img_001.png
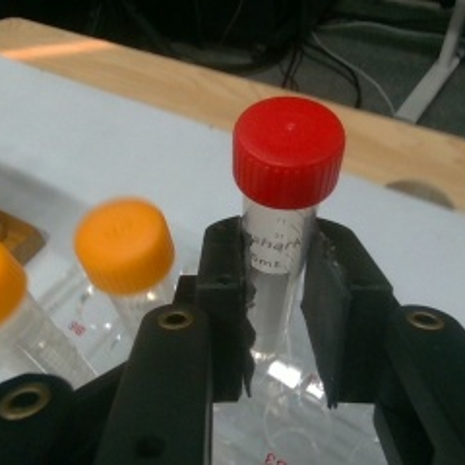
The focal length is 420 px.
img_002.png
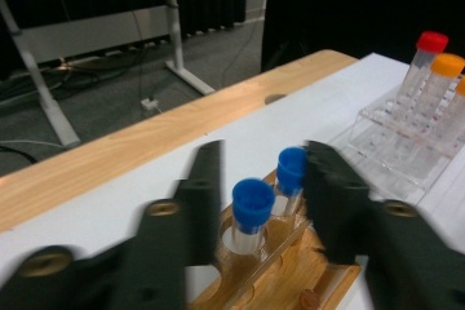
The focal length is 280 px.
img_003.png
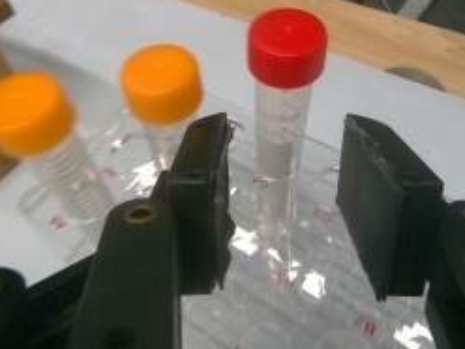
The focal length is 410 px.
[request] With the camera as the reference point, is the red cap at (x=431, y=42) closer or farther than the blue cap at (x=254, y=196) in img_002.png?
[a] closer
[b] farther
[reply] b
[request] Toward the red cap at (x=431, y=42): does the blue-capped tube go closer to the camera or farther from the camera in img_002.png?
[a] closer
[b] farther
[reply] b
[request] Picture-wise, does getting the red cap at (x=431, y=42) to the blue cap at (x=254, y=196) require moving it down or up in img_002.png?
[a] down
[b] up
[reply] a
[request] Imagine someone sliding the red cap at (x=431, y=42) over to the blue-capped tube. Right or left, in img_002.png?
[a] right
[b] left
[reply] b
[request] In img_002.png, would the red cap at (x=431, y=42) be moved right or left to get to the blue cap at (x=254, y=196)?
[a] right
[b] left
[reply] b
